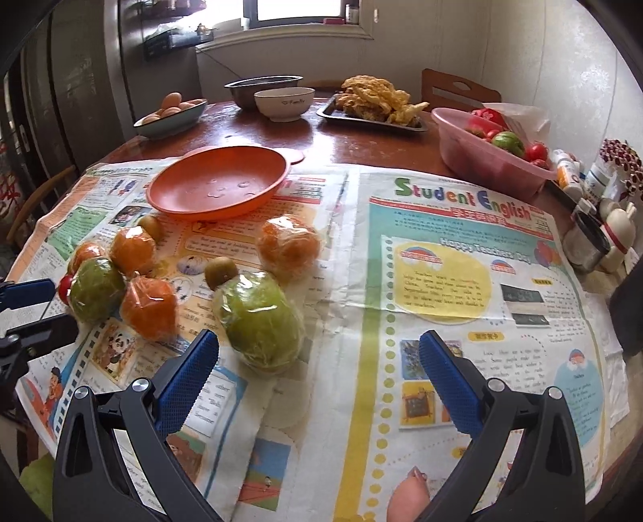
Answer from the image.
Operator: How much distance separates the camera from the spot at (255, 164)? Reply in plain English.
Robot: From the viewpoint of this photo, the spot at (255, 164) is 0.255 metres away.
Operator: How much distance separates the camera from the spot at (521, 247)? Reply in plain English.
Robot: From the viewpoint of this photo, the spot at (521, 247) is 0.191 metres away.
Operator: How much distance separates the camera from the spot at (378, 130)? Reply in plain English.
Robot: From the viewpoint of this photo, the spot at (378, 130) is 0.383 metres away.
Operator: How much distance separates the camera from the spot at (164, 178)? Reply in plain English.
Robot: From the viewpoint of this photo, the spot at (164, 178) is 0.229 metres away.
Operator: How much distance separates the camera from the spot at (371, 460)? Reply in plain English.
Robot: From the viewpoint of this photo, the spot at (371, 460) is 0.093 metres away.
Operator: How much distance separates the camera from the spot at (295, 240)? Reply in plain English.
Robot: From the viewpoint of this photo, the spot at (295, 240) is 0.148 metres away.
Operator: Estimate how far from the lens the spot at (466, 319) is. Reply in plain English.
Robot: The range from the camera to the spot at (466, 319) is 0.144 metres.
